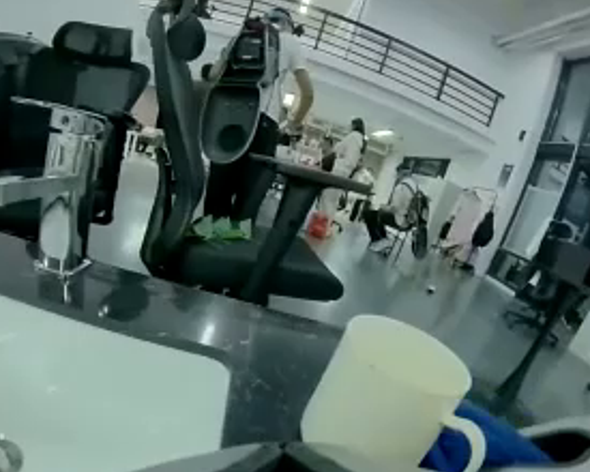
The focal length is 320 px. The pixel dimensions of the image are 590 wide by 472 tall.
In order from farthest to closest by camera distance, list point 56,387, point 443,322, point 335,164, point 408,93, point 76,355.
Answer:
point 408,93 → point 335,164 → point 443,322 → point 76,355 → point 56,387

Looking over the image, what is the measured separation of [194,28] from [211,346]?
903mm

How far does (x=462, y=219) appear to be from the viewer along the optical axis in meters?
5.479

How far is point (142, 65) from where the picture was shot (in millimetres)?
1208

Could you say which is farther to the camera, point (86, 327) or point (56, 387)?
point (86, 327)

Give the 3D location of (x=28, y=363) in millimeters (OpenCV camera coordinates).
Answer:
(-200, 89, 187)

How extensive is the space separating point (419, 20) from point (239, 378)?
7033 millimetres

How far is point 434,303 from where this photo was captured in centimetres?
286.5

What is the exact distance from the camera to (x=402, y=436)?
0.148 meters

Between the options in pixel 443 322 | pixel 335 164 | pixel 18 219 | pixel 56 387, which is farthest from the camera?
pixel 335 164

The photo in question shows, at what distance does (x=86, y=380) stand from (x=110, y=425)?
1.88 inches

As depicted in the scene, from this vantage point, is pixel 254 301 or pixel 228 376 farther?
pixel 254 301

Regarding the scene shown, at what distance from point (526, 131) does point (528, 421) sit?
18.104 ft

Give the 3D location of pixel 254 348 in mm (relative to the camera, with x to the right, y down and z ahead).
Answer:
(-39, 107, 295)

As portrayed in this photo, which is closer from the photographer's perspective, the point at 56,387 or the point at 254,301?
the point at 56,387

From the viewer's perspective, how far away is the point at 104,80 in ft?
3.880

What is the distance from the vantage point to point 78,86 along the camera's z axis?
1.159 meters

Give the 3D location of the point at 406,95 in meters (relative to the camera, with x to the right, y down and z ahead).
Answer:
(1.989, -2.562, 5.616)

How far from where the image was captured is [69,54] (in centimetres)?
112.1

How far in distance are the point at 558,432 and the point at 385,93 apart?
20.488 feet

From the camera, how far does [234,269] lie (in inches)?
32.40

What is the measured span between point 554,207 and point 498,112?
2.393 m

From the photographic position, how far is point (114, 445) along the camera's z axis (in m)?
0.154
